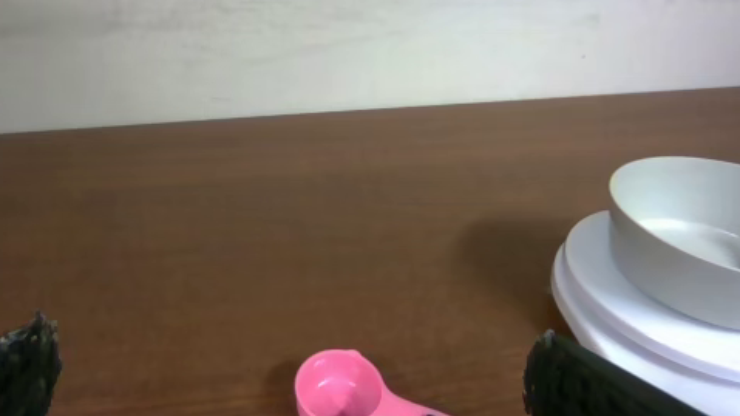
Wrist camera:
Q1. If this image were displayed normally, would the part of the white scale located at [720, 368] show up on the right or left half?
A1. Right.

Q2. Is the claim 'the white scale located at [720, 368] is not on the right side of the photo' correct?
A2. No.

